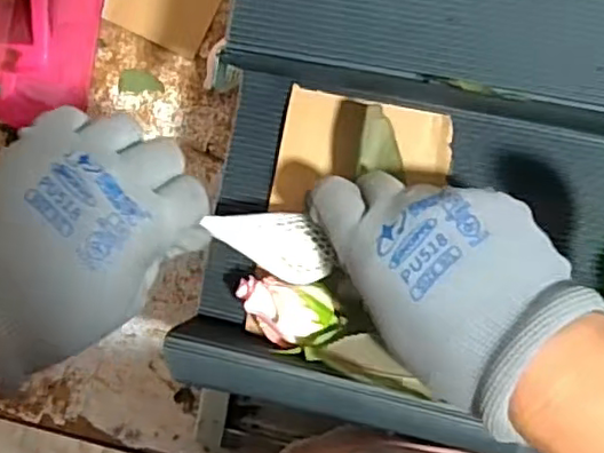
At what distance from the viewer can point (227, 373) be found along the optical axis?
0.367 meters

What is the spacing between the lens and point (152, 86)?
520 millimetres

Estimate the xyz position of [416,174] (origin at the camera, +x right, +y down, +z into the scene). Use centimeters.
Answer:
(6.0, -2.9, 37.3)

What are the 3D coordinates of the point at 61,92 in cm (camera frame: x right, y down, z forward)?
(-18.2, -10.2, 49.8)

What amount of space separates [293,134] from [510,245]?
0.452ft

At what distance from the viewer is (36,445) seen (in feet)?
3.590

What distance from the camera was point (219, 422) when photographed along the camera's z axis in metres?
0.508

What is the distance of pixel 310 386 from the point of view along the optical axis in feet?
1.173

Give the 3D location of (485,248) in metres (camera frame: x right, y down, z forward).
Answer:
(0.075, 0.008, 0.297)

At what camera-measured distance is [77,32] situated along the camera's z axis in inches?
19.57

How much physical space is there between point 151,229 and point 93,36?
0.279 m

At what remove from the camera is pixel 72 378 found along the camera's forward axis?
0.535m

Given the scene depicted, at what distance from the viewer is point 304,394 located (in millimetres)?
360

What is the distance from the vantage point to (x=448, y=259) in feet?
0.962

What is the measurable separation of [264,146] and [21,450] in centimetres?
91.3

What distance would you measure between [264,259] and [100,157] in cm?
9.8
